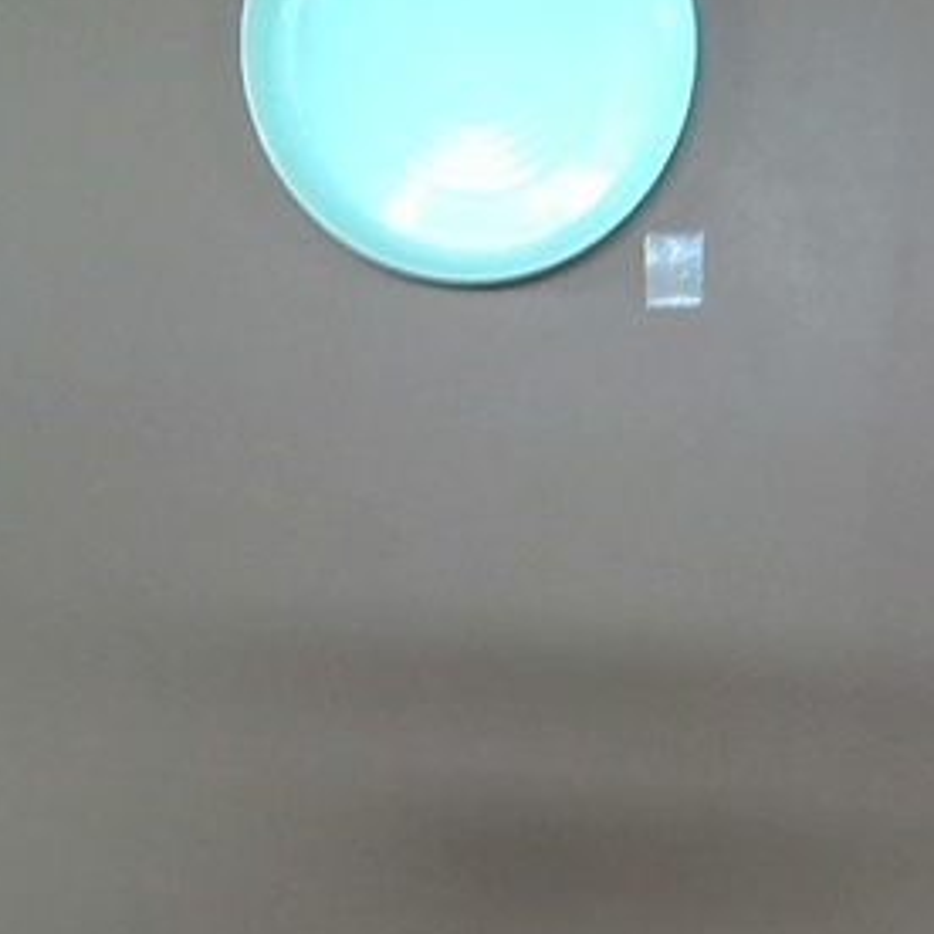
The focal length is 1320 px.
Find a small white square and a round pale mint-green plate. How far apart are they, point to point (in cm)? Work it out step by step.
Small white square: at (671, 248), depth ≈ 54.9 cm
Round pale mint-green plate: at (468, 28), depth ≈ 53.9 cm
Gap across the image ≈ 12.2 cm
Depth gap = 54.9 − 53.9 = 1.0 cm
Total distance = √(gap across the image² + depth gap²) = √(12.2² + 1.0²) = 12.2 cm
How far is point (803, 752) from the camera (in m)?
0.58
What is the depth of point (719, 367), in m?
0.56
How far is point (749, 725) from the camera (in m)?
0.58
